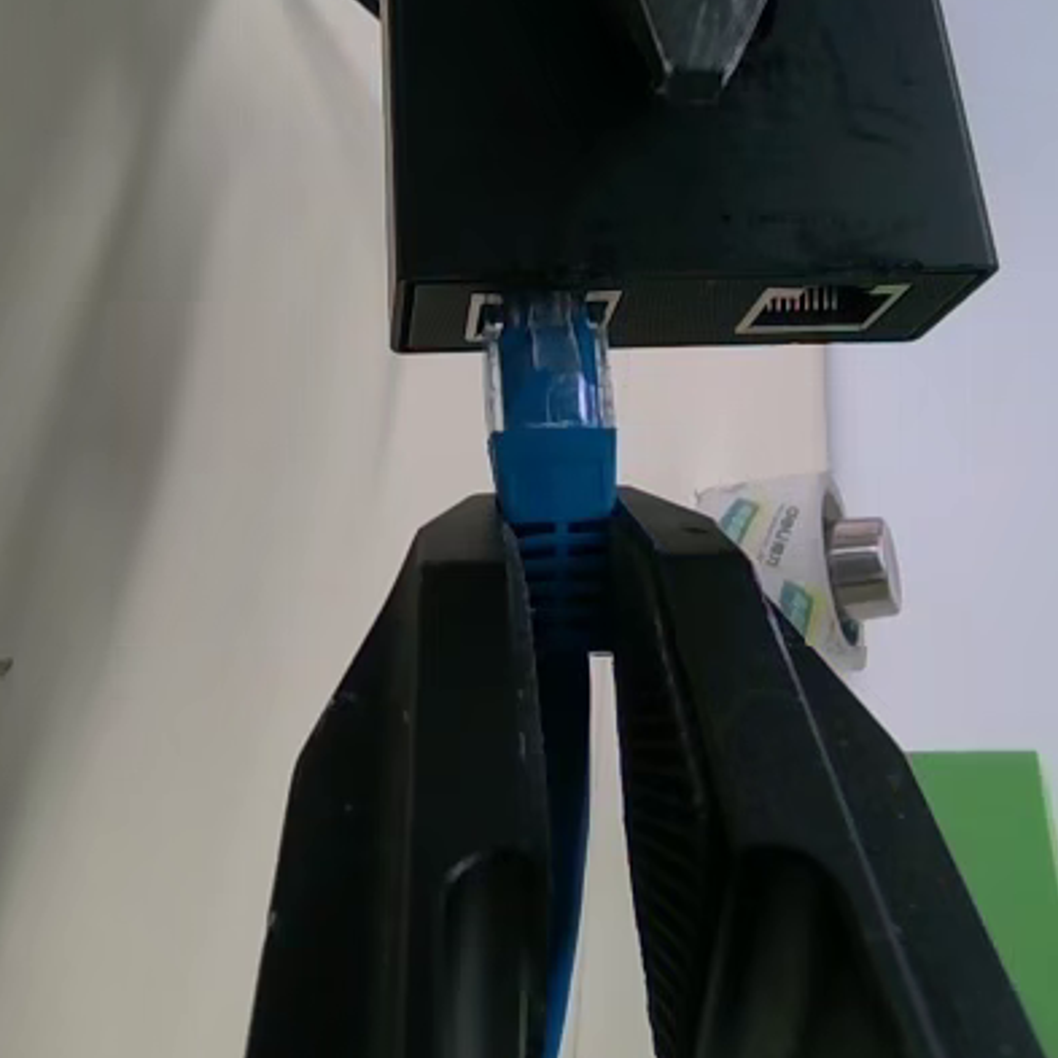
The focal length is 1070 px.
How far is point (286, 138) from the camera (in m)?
0.26
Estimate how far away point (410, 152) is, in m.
0.10
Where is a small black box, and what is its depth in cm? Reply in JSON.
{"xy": [803, 208], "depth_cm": 9.5}
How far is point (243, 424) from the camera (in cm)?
22.6
